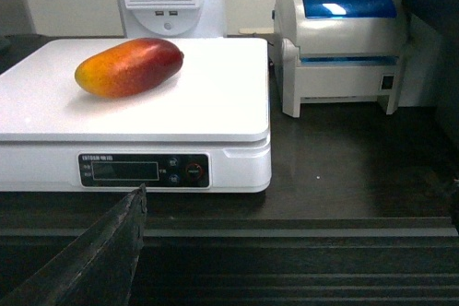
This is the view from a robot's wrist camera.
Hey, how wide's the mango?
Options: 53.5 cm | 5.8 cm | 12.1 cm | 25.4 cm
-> 5.8 cm
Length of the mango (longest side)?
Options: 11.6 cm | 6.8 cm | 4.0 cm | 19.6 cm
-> 11.6 cm
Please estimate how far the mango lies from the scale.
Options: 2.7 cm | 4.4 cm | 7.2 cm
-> 7.2 cm
